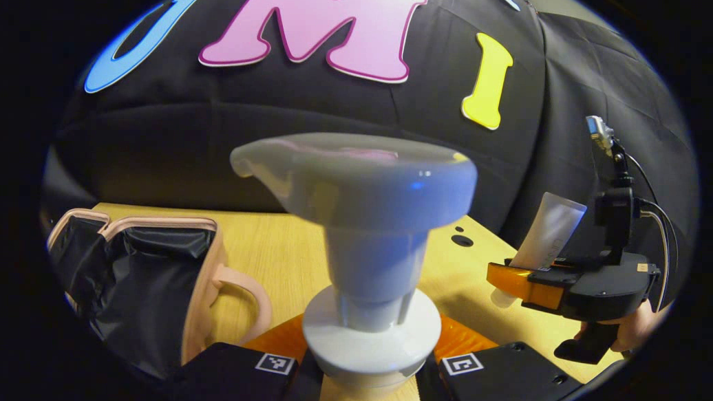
straight-line distance the spot at x=457, y=63 to the spot at x=513, y=77 (cm) ... 23
shallower of the spot at x=513, y=77 and the spot at x=410, y=60 ... spot at x=410, y=60
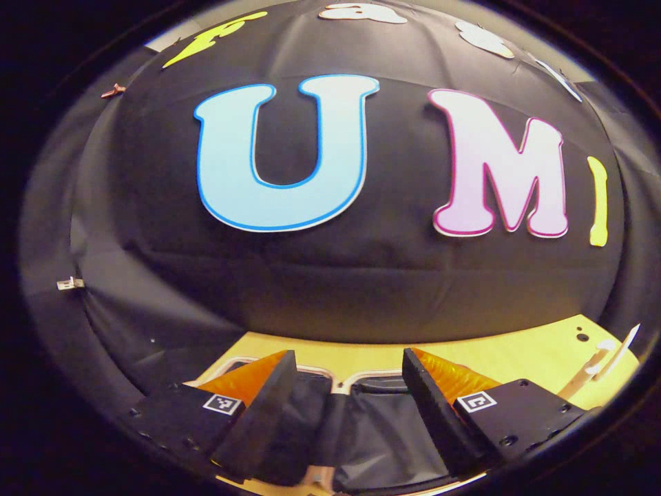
straight-line distance the spot at x=385, y=274 to the spot at x=222, y=189 (cm) ... 30
shallower of the spot at x=205, y=129 and the spot at x=485, y=333 ... spot at x=205, y=129
